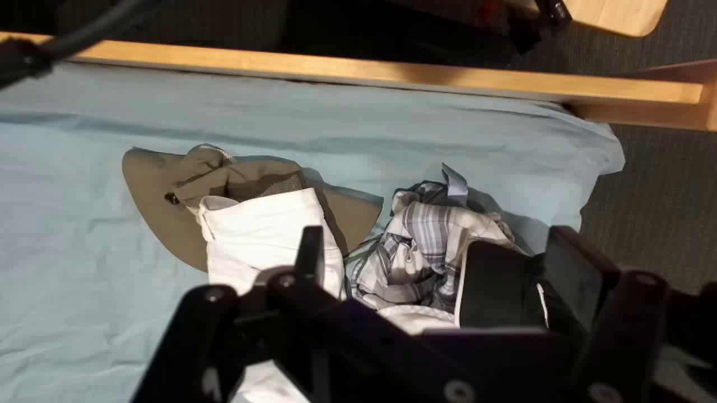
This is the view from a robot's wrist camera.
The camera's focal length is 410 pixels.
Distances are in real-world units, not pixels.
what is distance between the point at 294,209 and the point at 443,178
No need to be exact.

210 millimeters

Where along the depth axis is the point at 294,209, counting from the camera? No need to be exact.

529 millimeters

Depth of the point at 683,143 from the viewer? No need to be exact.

1274 millimeters

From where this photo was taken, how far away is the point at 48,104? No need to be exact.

587 millimeters

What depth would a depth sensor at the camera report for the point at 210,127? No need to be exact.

583 millimeters

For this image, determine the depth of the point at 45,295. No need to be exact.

668 millimeters

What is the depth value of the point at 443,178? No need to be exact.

577 millimeters

